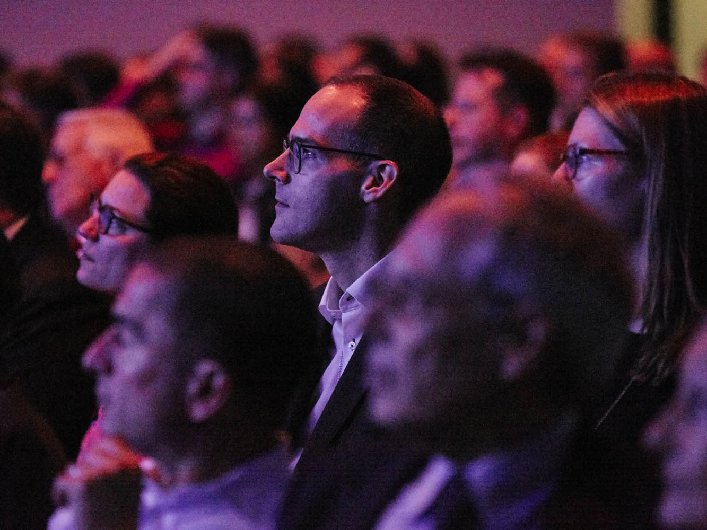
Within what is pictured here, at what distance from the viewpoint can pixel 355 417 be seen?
12.9 feet

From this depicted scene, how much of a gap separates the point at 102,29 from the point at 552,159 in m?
11.0

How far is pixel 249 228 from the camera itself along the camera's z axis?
831 centimetres

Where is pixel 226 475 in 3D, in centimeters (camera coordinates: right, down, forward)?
(-17, 28, 267)

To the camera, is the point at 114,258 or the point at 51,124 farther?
the point at 51,124

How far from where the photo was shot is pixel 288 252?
659cm

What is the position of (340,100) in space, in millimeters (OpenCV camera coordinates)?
(-29, -370, 4496)

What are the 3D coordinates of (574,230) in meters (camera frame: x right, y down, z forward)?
(0.26, -0.04, 2.36)

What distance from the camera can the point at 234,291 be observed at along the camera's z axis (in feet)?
8.91

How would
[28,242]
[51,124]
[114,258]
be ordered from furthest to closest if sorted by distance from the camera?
1. [51,124]
2. [28,242]
3. [114,258]

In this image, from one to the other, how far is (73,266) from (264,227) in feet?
5.55

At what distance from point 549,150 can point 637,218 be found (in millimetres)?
1478

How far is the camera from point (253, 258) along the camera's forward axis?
280 cm

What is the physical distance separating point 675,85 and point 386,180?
70 centimetres

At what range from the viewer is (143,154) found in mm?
4840

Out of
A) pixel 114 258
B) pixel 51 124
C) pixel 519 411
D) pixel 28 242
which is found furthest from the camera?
pixel 51 124

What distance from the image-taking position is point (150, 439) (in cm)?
268

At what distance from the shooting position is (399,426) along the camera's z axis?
2.42 metres

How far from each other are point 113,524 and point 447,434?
1.96ft

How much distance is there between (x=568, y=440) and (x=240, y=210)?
6663 mm

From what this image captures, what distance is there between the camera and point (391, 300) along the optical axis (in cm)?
246

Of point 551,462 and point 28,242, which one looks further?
point 28,242
